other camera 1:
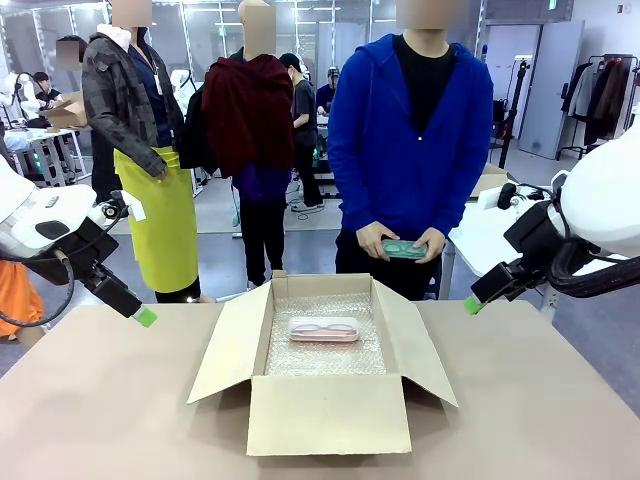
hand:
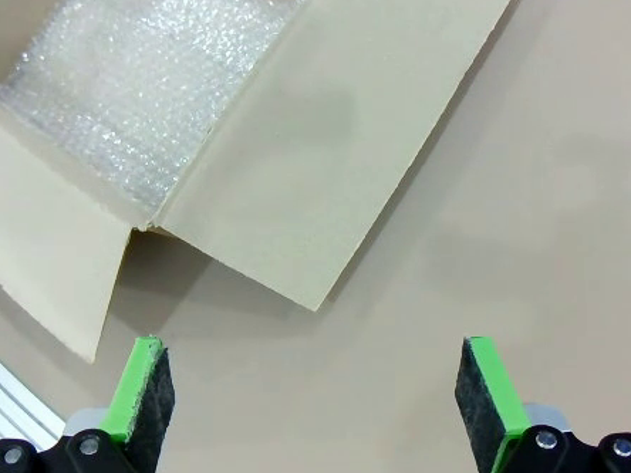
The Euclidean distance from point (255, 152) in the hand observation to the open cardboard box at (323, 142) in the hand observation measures 46 mm.
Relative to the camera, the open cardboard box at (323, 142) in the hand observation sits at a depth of 322 mm.
